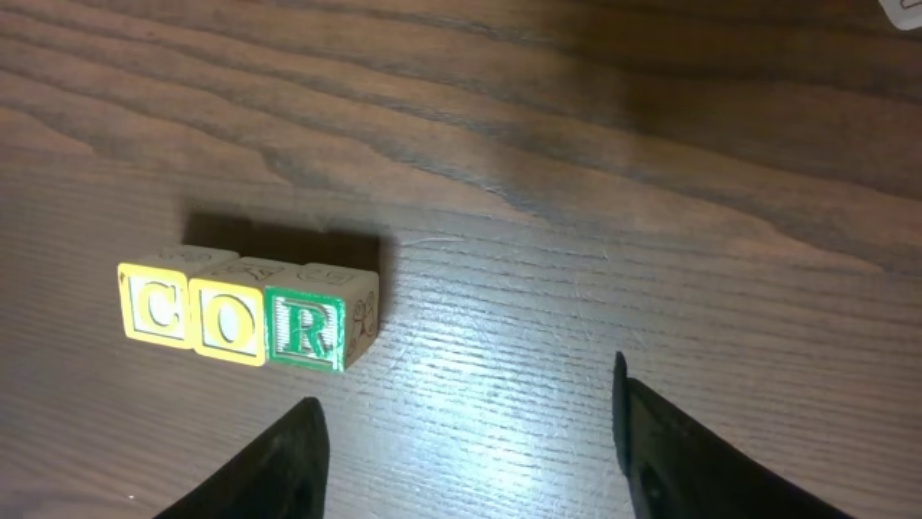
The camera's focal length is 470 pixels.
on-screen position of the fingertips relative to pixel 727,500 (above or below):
above
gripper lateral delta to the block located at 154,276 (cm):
11 left
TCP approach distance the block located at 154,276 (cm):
8
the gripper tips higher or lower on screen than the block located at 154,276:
lower
